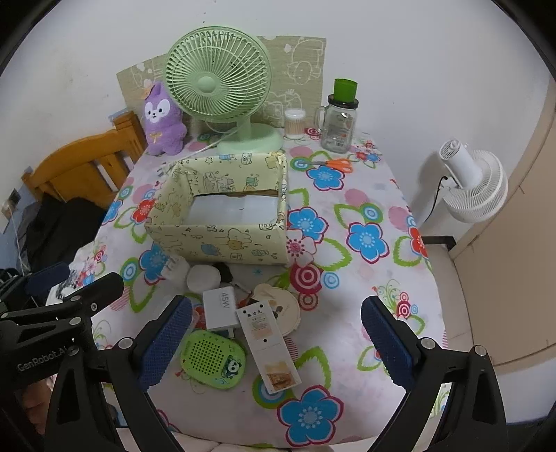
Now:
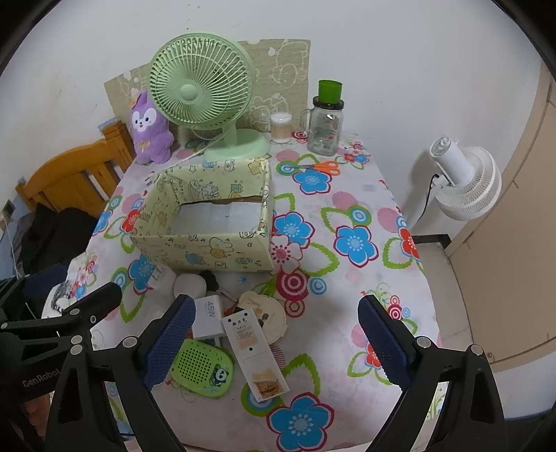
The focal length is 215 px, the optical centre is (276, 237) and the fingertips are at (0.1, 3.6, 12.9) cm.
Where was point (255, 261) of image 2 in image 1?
[271, 254]
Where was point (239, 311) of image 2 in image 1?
[254, 303]
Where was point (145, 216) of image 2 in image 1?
[160, 206]
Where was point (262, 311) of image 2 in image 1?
[276, 304]
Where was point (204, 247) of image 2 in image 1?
[221, 237]
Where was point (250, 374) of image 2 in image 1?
[263, 365]
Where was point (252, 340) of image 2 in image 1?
[266, 332]
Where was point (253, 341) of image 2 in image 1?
[268, 332]
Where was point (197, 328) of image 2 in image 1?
[210, 319]
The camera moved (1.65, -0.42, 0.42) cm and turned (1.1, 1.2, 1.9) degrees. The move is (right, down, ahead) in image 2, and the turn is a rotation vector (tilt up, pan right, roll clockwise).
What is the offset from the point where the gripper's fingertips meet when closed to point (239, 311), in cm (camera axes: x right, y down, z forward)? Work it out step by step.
In image 1: (254, 303)
Lens distortion: too large to triangulate
Depth by eye ≈ 25.8 cm
Right of the camera ≈ -4.7 cm
Down from the camera ≈ 9.3 cm
From the fingertips = (right, down, depth) - fingertips = (-4.7, 9.3, 25.8) - (0.1, 3.6, 12.9) = (-4.8, 5.7, 12.9) cm
Between the fingers? no
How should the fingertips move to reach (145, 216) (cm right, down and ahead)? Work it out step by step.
In image 1: (160, 206)
Lens distortion: too large to triangulate
Depth by eye ≈ 28.4 cm
Right of the camera ≈ -20.0 cm
Down from the camera ≈ -3.3 cm
From the fingertips = (right, down, depth) - fingertips = (-20.0, -3.3, 28.4) - (0.1, 3.6, 12.9) = (-20.1, -6.9, 15.5) cm
Between the fingers? no
